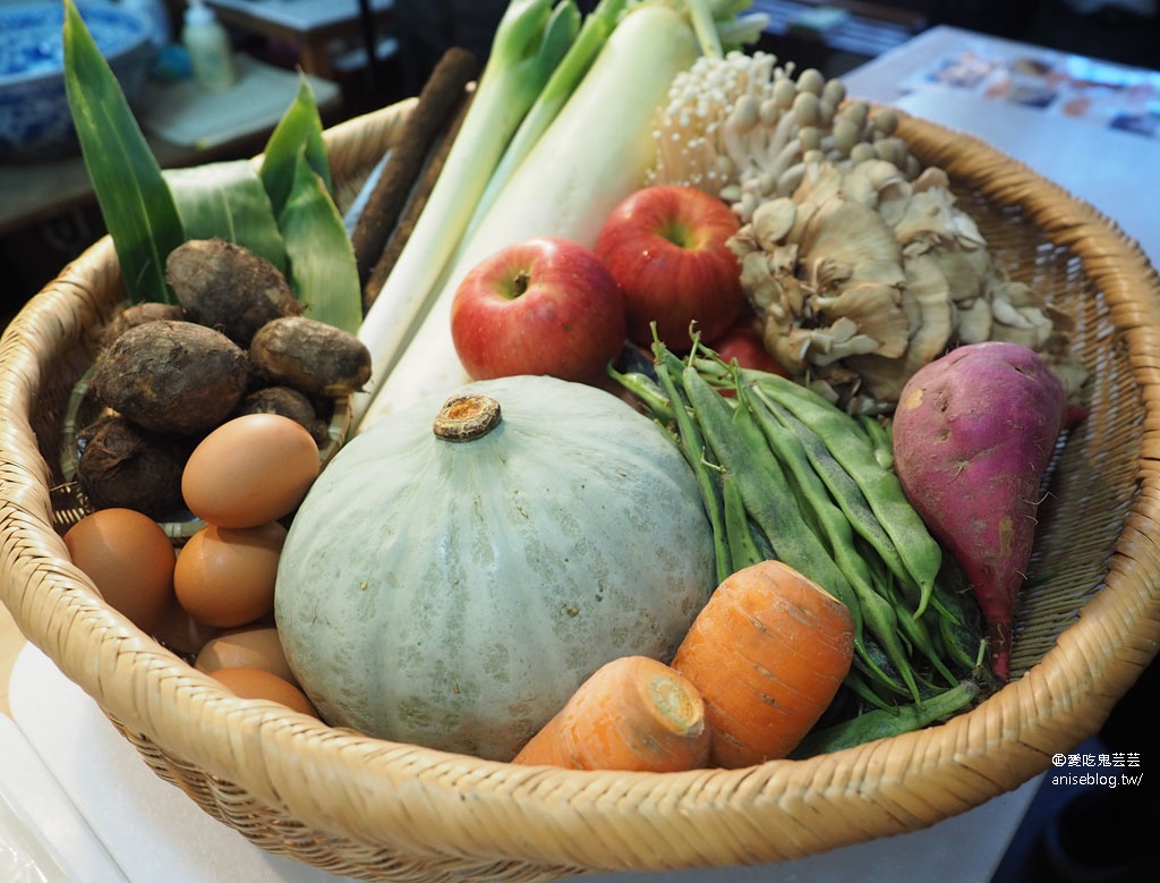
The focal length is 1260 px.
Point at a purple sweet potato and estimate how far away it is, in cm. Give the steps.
Pixel: (981, 467)
Opposite edges: (974, 344), (998, 676)
Apparent size = sqrt((998 - 974)^2 + (676 - 344)^2) = 333 px
Actual size: about 14.4 cm
Depth = focal length * actual size / apparent size = 1260 * 14.4 / 333 = 54.5 cm
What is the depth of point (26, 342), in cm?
60.6
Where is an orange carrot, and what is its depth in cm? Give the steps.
Pixel: (765, 660)
Opposite edges: (732, 767), (792, 570)
Apparent size = sqrt((792 - 732)^2 + (767 - 570)^2) = 206 px
Actual size: about 8.1 cm
Depth = focal length * actual size / apparent size = 1260 * 8.1 / 206 = 49.5 cm
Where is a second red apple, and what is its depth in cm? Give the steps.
Pixel: (539, 313)
Opposite edges: (451, 321), (623, 306)
Apparent size = sqrt((623 - 451)^2 + (321 - 306)^2) = 173 px
Actual size: about 8.6 cm
Depth = focal length * actual size / apparent size = 1260 * 8.6 / 173 = 62.6 cm
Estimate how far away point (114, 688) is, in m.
0.451
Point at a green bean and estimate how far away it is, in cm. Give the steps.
Pixel: (836, 538)
Opposite edges: (745, 388), (918, 696)
Apparent size = sqrt((918 - 745)^2 + (696 - 388)^2) = 353 px
Actual size: about 15.4 cm
Depth = focal length * actual size / apparent size = 1260 * 15.4 / 353 = 55.0 cm
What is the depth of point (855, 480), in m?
0.570
